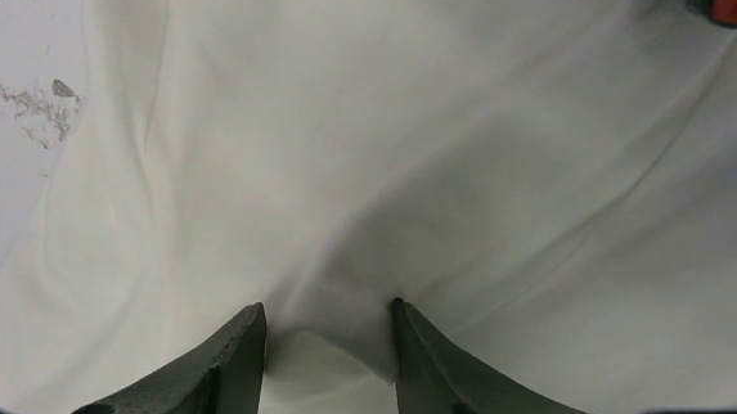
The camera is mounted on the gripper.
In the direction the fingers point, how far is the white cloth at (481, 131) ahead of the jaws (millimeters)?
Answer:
36 millimeters along the approach axis.
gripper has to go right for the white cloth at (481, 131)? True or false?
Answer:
true
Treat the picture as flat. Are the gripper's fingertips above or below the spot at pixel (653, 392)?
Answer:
The gripper's fingertips appear above the spot at pixel (653, 392) in the picture.
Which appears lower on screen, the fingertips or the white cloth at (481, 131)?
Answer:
The fingertips are lower in the photo.
